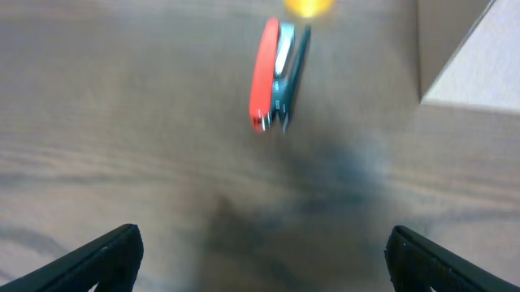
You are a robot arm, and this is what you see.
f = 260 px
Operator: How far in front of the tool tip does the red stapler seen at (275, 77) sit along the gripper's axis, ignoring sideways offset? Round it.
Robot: ~13 centimeters
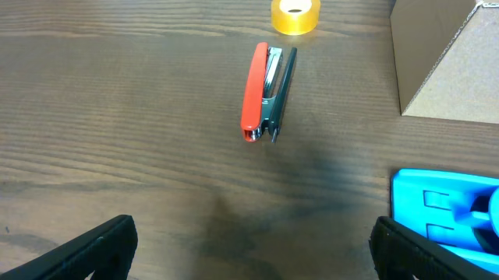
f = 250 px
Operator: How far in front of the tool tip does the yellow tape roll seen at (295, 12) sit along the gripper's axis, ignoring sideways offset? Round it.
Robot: ~22 centimeters
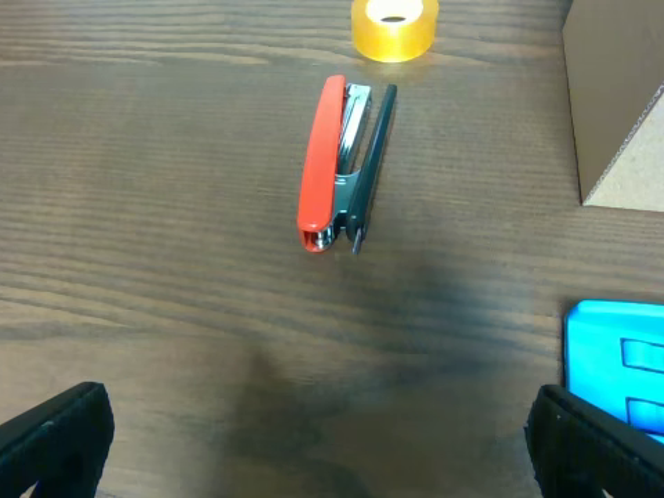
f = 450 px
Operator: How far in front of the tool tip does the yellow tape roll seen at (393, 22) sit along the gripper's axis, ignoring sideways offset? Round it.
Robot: ~22 centimeters
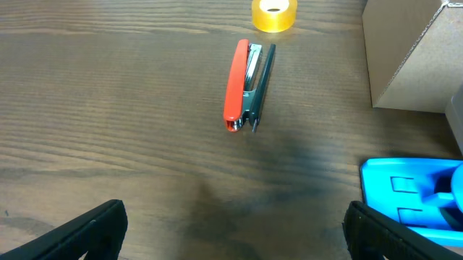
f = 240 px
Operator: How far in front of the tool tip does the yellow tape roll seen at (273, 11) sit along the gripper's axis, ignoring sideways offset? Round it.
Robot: ~22 centimeters
